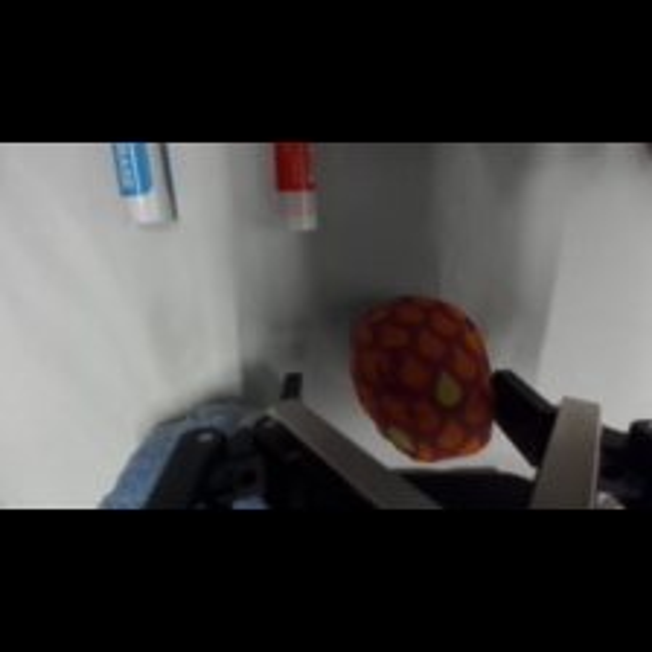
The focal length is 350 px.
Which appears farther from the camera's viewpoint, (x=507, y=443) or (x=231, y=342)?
(x=507, y=443)

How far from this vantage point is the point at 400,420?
129 mm

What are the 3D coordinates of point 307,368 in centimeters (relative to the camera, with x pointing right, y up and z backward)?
(-1.0, -1.9, -17.4)

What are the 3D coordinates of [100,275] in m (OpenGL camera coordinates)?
(-0.102, 0.025, -0.158)

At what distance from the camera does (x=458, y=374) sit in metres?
0.125

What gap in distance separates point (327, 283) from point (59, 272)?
4.71 inches

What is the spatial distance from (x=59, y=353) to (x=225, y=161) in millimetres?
121

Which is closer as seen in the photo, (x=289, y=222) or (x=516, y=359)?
(x=289, y=222)

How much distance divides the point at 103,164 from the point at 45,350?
9.2 centimetres

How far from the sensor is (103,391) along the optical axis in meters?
0.175

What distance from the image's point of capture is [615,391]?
0.598ft

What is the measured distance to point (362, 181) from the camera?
149mm

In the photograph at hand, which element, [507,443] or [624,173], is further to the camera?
[507,443]

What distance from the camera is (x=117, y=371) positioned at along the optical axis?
0.172 meters

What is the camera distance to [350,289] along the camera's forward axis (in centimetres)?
16.3

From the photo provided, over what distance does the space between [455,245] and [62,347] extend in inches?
7.47

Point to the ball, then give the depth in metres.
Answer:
(423, 379), 0.124 metres

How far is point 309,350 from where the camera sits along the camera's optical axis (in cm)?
17.1
